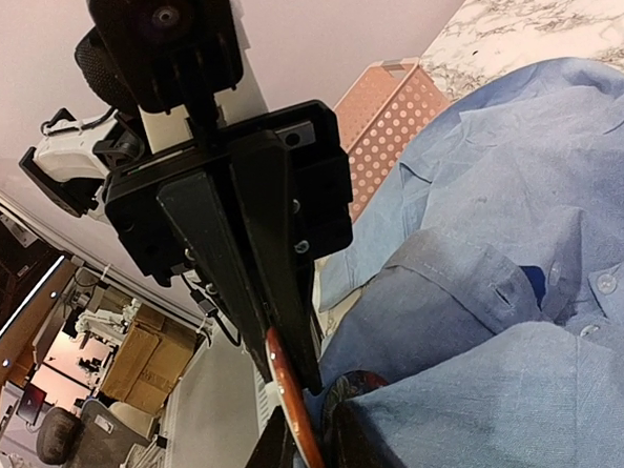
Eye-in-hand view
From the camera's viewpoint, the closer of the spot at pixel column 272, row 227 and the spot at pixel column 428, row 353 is the spot at pixel column 272, row 227.
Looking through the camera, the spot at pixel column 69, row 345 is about 3.332 m away.
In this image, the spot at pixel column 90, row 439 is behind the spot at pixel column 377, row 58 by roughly 0.553 m.
